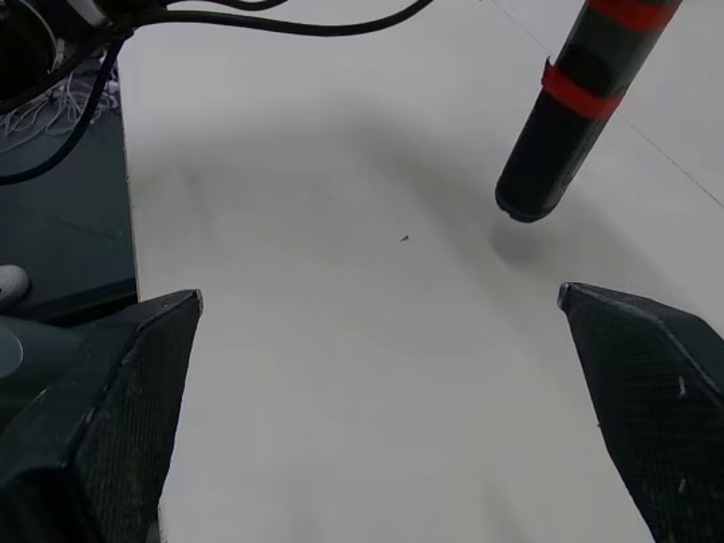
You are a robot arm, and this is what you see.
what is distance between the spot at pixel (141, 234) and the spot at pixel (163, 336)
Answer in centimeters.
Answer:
It's about 26.6 cm.
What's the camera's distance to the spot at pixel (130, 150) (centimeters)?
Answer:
Somewhere near 36.4 cm.
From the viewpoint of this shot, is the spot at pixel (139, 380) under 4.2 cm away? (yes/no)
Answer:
no
